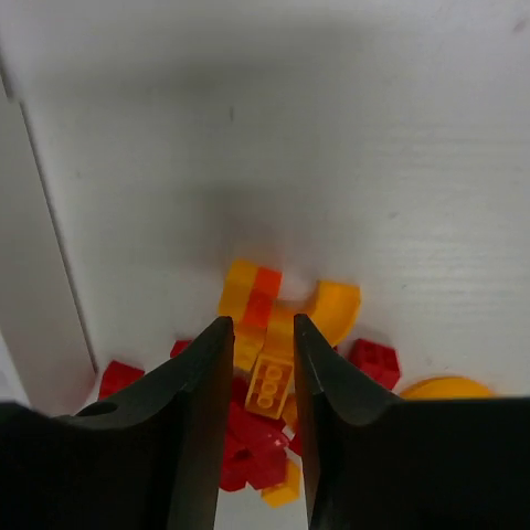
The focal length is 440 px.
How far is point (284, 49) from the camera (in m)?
0.130
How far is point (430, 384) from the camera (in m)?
0.180
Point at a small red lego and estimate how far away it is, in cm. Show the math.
Position in the image: (372, 358)
Endpoints: (353, 344), (400, 375)
Apparent span = √((400 - 353)² + (375 - 344)²) = 56 px
True span ≈ 2.1 cm
Depth = focal length × true span / apparent span = 440 × 2.1 / 56 = 16.5 cm
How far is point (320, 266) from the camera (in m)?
0.162
